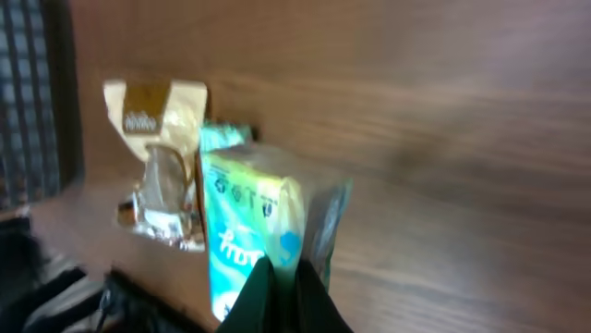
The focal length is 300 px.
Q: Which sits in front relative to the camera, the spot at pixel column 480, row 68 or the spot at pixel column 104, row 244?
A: the spot at pixel column 480, row 68
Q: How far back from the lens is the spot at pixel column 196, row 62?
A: roughly 363 mm
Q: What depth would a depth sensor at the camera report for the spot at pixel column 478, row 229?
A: roughly 233 mm
